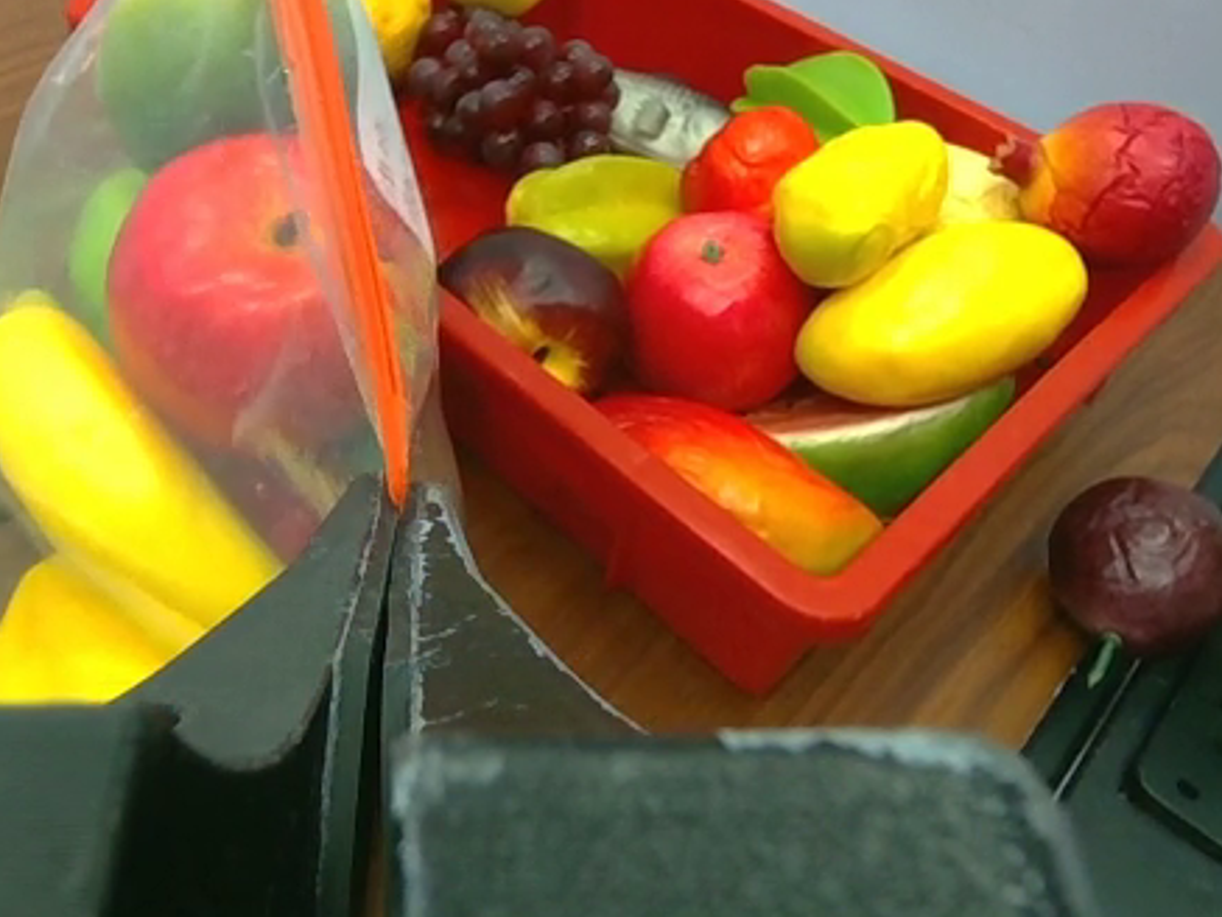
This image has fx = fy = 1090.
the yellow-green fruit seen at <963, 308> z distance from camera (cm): 37.8
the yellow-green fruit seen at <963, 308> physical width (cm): 5.4
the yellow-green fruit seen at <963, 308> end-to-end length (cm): 11.1
